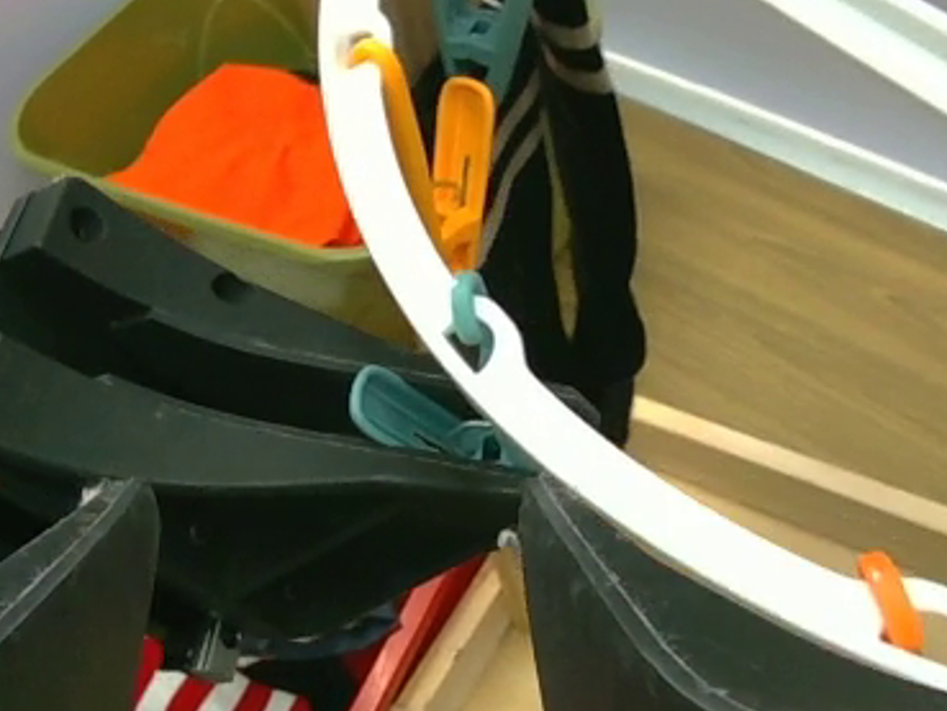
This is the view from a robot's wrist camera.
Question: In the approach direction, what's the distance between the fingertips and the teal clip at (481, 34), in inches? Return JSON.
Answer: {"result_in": 5.8}

